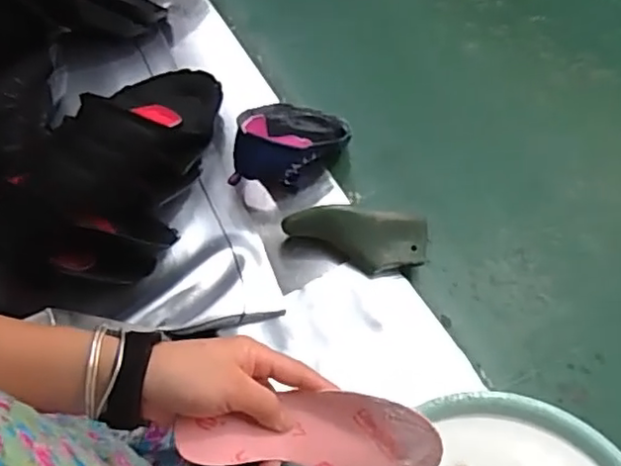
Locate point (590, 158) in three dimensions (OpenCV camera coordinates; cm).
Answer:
(38.6, -10.2, 89.8)

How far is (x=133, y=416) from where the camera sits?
0.41 metres

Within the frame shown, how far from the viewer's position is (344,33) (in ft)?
3.34

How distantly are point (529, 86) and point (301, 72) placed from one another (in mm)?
343

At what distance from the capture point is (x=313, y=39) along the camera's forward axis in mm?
1012

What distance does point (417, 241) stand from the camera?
0.80 meters

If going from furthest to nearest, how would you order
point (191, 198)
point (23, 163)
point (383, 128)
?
point (383, 128) → point (191, 198) → point (23, 163)

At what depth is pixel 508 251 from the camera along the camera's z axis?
0.84 m

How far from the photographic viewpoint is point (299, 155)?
2.645 feet

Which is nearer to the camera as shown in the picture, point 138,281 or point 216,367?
point 216,367

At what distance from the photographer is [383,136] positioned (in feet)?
3.12

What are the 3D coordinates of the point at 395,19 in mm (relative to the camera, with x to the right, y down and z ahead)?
(134, -341, 1026)

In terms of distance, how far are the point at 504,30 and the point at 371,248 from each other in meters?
0.47

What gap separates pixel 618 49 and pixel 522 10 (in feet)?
0.51

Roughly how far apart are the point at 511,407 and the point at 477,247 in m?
0.27

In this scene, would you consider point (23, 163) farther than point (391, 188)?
No

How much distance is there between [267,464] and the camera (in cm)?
43.3

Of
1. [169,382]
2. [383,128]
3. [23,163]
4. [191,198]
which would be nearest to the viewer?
[169,382]

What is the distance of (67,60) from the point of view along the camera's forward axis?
899mm

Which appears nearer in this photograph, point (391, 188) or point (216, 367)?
point (216, 367)

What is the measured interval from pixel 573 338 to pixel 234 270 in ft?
1.40

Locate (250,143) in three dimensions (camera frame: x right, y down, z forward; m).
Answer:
(-0.075, -0.111, 0.789)

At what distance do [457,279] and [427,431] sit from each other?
0.42 meters
